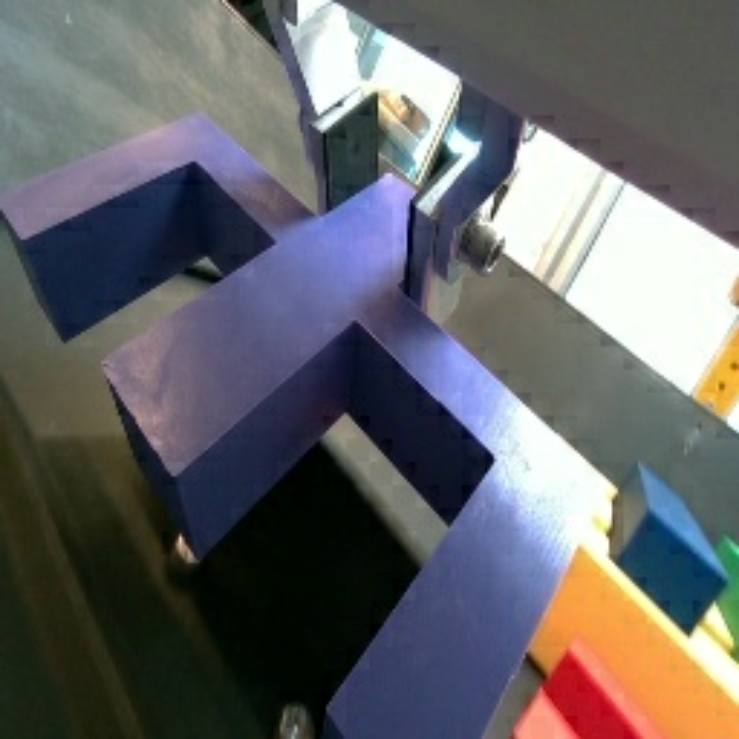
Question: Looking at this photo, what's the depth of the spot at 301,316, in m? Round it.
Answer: I'd say 0.11 m.

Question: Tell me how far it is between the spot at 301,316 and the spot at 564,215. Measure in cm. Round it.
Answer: About 57 cm apart.

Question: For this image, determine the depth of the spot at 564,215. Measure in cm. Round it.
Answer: That's 58 cm.

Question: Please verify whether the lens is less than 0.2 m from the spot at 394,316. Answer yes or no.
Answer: yes

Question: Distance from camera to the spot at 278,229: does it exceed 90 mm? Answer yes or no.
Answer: yes

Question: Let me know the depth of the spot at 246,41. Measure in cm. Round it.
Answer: Approximately 42 cm.

